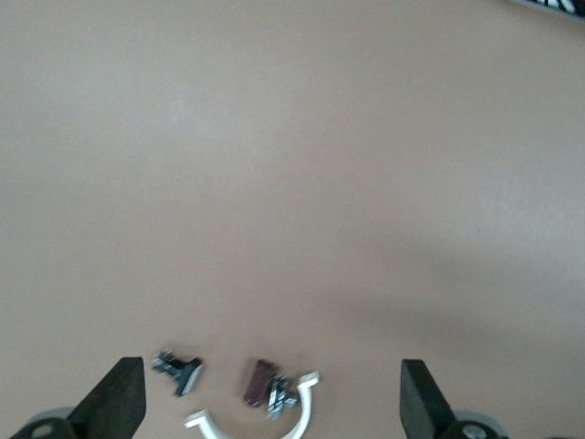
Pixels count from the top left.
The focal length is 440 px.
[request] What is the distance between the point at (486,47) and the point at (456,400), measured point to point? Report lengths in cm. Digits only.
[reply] 49.8
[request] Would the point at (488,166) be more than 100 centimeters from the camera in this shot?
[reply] Nope.
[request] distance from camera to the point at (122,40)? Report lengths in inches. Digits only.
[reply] 23.3
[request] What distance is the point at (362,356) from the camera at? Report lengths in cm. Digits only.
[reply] 62.5
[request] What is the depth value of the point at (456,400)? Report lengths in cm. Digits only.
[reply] 62.8
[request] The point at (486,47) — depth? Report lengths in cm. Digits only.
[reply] 57.7
